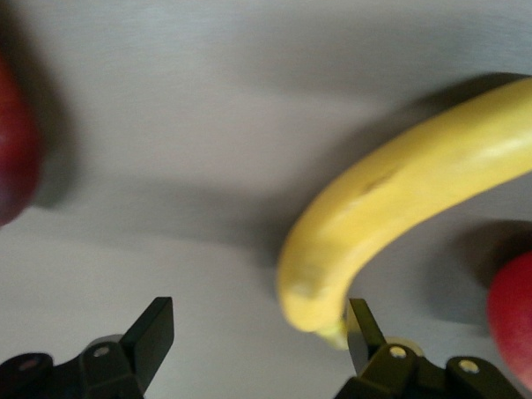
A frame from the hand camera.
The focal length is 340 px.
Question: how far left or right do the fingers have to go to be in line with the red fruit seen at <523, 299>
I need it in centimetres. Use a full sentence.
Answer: The sideways correction needed to align the end effector with the red fruit seen at <523, 299> is 12.6 cm to the right.

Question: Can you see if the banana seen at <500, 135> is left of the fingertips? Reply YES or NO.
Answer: NO.

